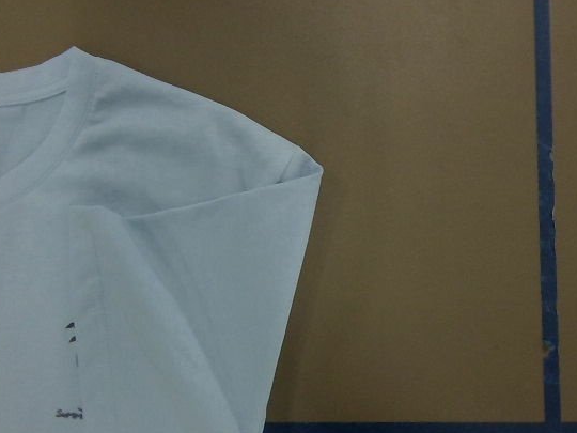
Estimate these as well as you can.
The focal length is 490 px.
[request] Camera-to-surface at (208, 97) range, in cm? Digits only.
[reply] 33.1
[request] In this picture, how far from the camera is the surface at (451, 24), in cm? Digits only.
[reply] 32.2
[request] How far back from the lens is the surface at (317, 153), in cm? Digits only.
[reply] 32.5
[request] What is the distance between the camera and the surface at (97, 47), in cm? Digits only.
[reply] 33.7
